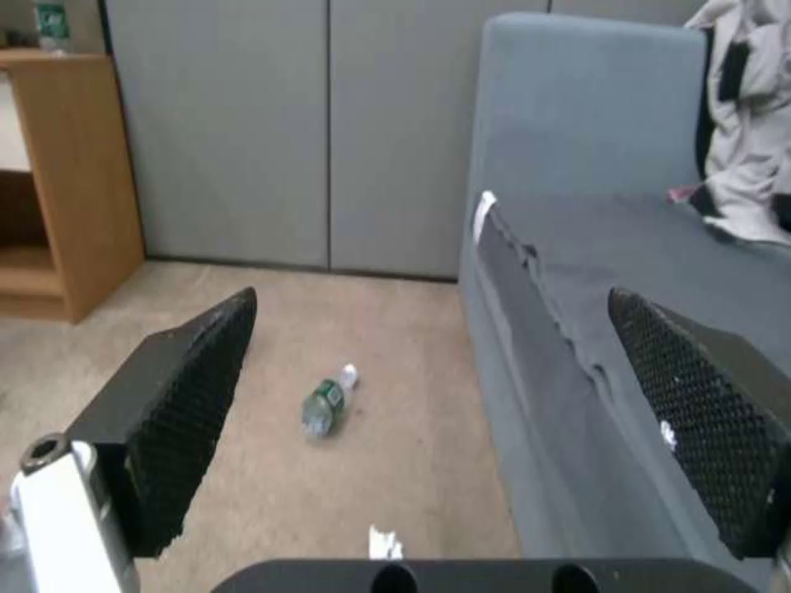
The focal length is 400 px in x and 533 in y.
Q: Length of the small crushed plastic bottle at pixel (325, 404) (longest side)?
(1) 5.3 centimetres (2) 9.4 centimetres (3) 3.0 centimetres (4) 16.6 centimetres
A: (4)
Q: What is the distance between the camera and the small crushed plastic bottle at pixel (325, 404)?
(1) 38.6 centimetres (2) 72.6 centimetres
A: (2)
